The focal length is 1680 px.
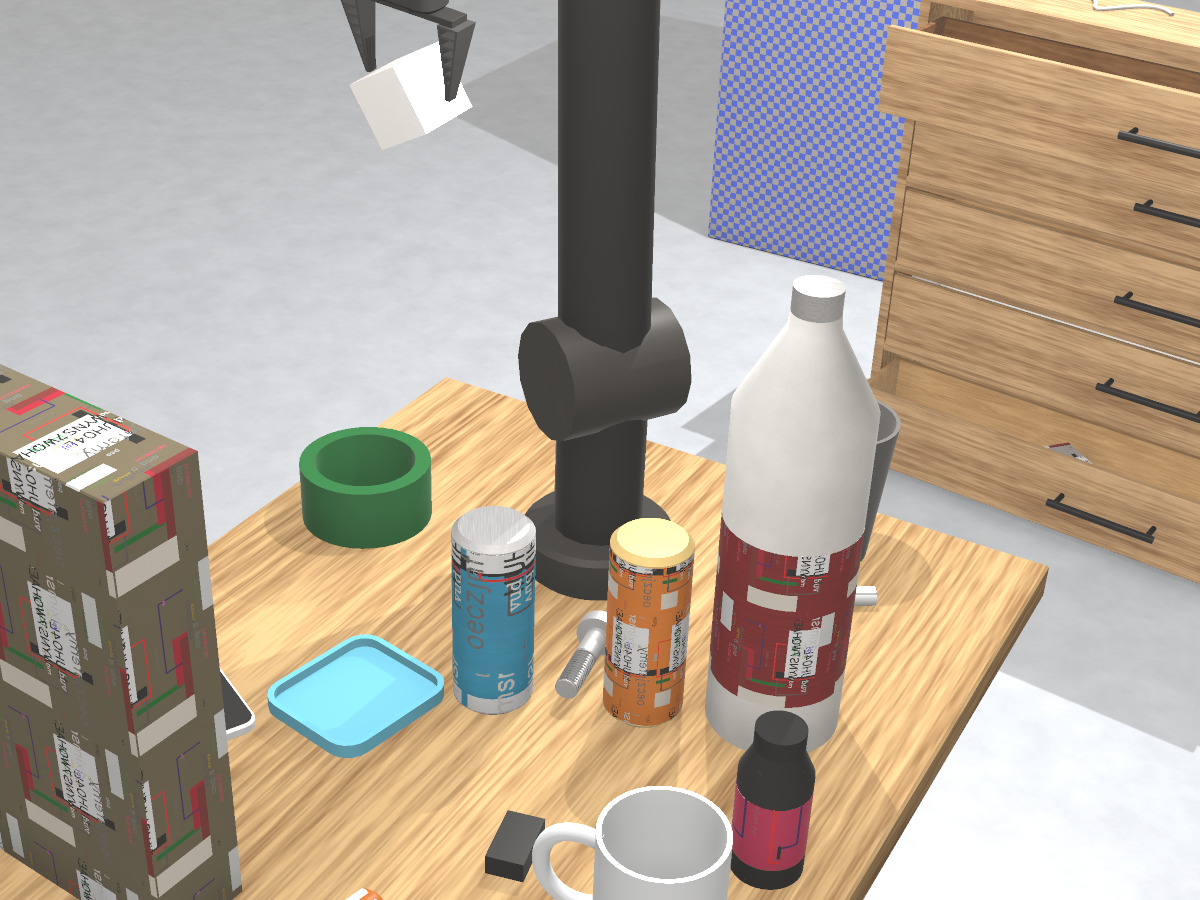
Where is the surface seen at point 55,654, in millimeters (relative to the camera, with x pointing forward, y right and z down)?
(850, -275, 103)

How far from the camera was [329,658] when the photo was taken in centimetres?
113.5

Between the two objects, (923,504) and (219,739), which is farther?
(923,504)

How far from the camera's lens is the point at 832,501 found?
3.218 ft

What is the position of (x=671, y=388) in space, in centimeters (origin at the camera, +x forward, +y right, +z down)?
(115.9, 4.9, -4.2)

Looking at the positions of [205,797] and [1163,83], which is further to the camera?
[1163,83]

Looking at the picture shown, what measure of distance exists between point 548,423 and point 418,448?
166mm

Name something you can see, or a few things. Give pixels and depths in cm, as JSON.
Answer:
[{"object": "block", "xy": [513, 846], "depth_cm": 98.1}, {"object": "bottle", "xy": [792, 524], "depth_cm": 98.6}]

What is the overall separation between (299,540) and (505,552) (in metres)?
0.289

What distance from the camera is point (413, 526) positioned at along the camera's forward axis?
4.177ft

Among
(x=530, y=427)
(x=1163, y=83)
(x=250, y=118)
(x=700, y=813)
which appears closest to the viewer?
(x=700, y=813)

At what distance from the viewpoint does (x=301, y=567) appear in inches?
48.73

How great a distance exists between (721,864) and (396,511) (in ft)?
1.536

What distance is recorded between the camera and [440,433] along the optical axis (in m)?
1.412

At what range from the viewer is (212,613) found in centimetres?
85.8

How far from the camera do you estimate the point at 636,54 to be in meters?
1.043

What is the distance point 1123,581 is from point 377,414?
1.158 metres

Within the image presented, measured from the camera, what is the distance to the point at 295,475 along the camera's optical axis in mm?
2509
